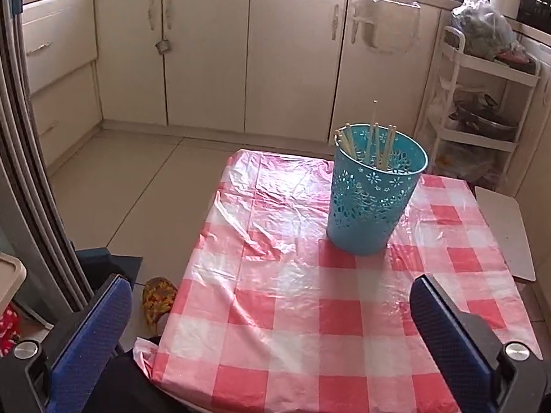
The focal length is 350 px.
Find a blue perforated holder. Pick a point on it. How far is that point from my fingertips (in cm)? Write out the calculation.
Where the fingertips would meet: at (268, 270), depth ~ 13.1 cm
Blue perforated holder: at (376, 188), depth ~ 42.0 cm
Ahead = object depth - fingertip depth = 42.0 - 13.1 = 28.9 cm
Right of the fingertips ~ 13.5 cm
Down from the fingertips ~ -2.4 cm
Straight-line distance = sqrt(ahead**2 + right**2 + down**2) = sqrt(28.9**2 + 13.5**2 + (-2.4)**2) = 32.0 cm
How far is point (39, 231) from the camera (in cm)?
43.2
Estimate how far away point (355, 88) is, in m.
1.343
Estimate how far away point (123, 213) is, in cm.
118.1
